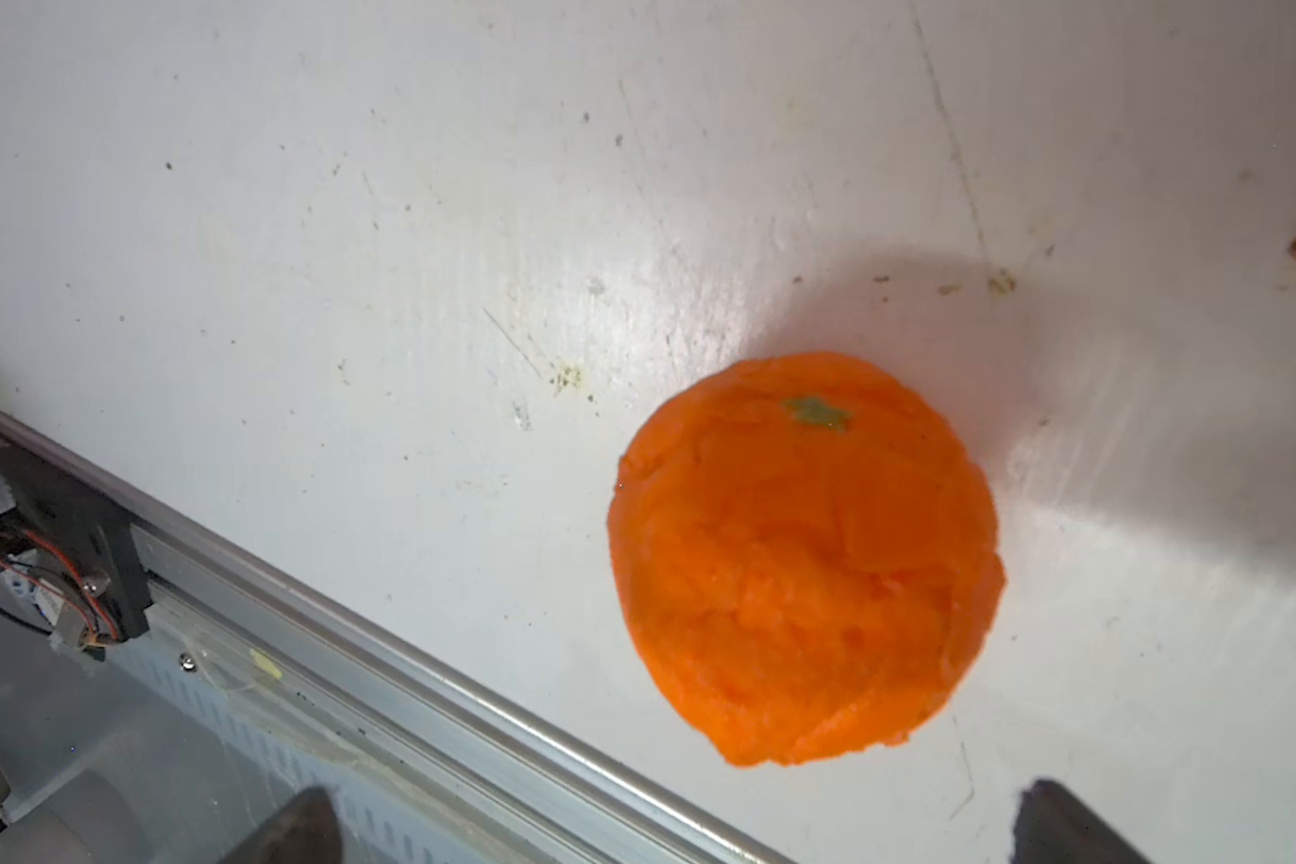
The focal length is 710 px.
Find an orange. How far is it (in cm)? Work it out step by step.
Position in the image: (799, 520)
Edges: (619, 593), (995, 516)
Size in the image = sqrt((995 - 619)**2 + (593 - 516)**2) = 384 px
Real size ~ 5.9 cm
Depth = focal length * real size / size in the image = 710 * 5.9 / 384 = 10.9 cm
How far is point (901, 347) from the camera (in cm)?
12.8
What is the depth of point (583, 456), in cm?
17.2
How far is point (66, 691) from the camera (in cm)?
43.6
